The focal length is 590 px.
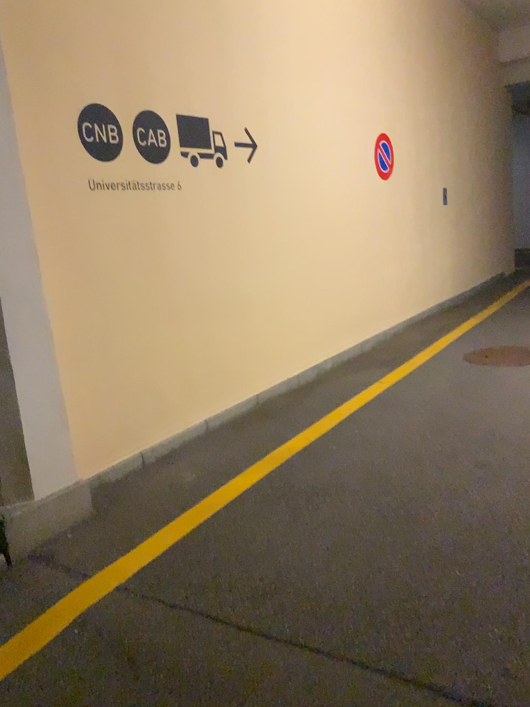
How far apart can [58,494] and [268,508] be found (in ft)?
3.55

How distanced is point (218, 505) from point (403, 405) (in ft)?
6.07

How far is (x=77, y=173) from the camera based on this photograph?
3344 mm

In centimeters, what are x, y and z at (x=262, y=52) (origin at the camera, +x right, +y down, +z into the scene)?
(-1, -238, 475)

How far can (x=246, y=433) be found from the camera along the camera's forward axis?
413 cm

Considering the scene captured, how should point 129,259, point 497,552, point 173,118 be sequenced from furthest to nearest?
point 173,118
point 129,259
point 497,552

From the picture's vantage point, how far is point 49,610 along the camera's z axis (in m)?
2.38

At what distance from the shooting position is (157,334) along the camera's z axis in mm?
3918

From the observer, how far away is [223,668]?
1985 mm

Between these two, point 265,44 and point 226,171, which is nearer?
point 226,171

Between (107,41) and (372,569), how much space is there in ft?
10.6

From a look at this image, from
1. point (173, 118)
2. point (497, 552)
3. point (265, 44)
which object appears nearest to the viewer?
point (497, 552)

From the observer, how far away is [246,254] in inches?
183

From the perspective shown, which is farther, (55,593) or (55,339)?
(55,339)

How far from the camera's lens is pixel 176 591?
7.93 ft

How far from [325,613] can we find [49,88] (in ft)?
9.60

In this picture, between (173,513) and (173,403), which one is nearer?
(173,513)

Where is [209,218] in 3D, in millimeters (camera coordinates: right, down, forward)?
(-395, -932, 4285)

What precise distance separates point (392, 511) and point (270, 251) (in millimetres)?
2649

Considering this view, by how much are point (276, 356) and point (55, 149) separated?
8.09 ft

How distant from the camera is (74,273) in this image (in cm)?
337

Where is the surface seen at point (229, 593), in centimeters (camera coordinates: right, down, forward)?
(-14, 100, 235)

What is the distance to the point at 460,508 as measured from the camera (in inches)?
110
